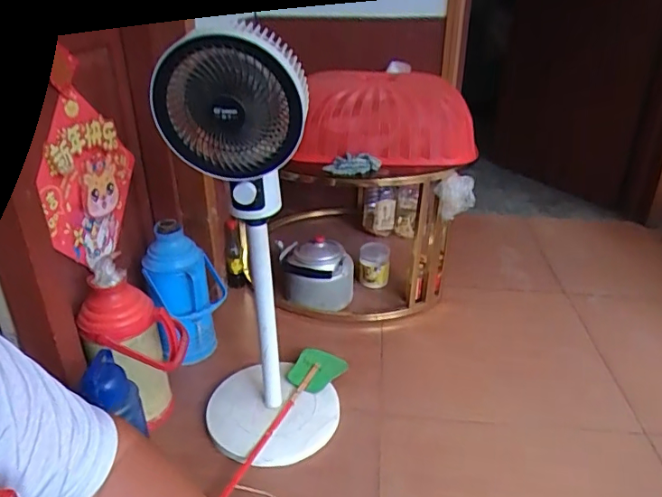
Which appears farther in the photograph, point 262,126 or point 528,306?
point 528,306

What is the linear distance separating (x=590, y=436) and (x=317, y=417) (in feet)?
1.96

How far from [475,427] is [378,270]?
54.8 cm

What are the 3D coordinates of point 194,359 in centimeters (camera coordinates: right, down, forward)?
(-34.0, 27.6, 127.5)

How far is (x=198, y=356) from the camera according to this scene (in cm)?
127.7

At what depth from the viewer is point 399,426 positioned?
1.15 meters

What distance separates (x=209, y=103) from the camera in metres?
0.71

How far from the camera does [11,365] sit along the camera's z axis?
29.4 centimetres

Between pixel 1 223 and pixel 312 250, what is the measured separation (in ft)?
2.58

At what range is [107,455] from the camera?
33.4 centimetres

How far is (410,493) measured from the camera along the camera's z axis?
1030 mm

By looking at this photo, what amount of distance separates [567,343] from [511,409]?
317 mm

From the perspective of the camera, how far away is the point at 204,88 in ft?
2.28

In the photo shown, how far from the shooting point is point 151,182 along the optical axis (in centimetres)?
126.3

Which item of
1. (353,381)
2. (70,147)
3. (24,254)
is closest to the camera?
(24,254)

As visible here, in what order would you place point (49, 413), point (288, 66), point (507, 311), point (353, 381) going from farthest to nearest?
point (507, 311), point (353, 381), point (288, 66), point (49, 413)

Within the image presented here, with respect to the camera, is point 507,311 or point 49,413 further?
point 507,311

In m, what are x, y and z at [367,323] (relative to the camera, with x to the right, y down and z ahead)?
(0.102, 0.210, 1.444)

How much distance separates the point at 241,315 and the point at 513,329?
0.76 metres

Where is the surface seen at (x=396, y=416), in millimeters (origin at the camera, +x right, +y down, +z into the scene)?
(150, 385, 1176)

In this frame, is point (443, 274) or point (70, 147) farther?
point (443, 274)

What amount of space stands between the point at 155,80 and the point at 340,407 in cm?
82.1

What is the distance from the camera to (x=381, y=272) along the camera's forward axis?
1.56m
